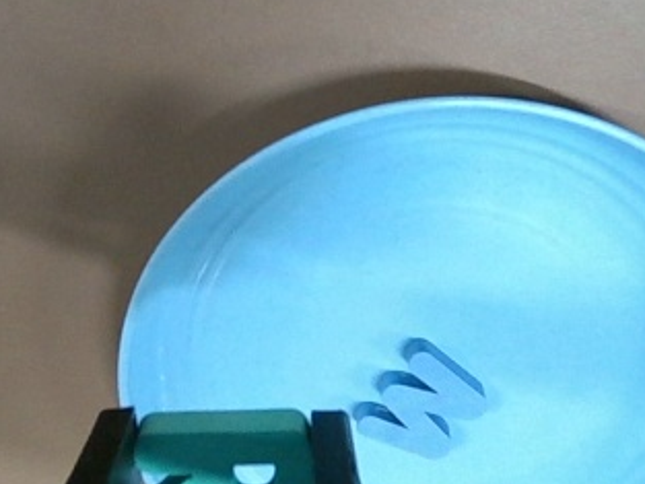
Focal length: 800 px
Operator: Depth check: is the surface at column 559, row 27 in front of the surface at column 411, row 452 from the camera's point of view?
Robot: yep
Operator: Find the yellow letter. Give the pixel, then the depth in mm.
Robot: yellow letter not visible
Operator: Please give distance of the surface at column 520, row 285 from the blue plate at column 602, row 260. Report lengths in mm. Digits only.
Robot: 25
